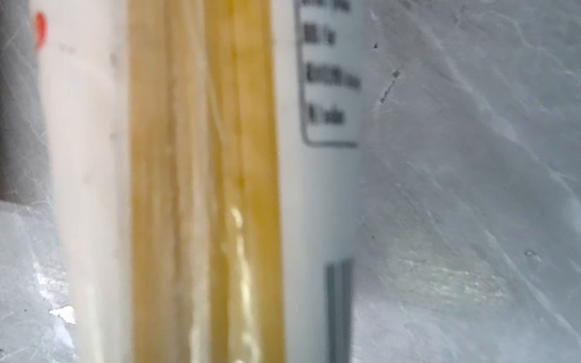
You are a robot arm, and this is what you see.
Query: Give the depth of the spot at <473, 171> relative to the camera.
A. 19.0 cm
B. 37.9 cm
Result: A.
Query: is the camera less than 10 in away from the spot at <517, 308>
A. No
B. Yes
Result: B.
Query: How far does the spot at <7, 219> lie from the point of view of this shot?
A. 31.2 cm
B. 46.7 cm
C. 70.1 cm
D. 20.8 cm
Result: D.
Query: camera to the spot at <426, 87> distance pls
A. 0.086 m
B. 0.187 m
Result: B.
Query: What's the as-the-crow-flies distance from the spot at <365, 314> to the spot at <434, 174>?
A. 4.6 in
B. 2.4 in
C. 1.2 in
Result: B.
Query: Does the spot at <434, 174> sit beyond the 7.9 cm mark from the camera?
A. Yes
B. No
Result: A.
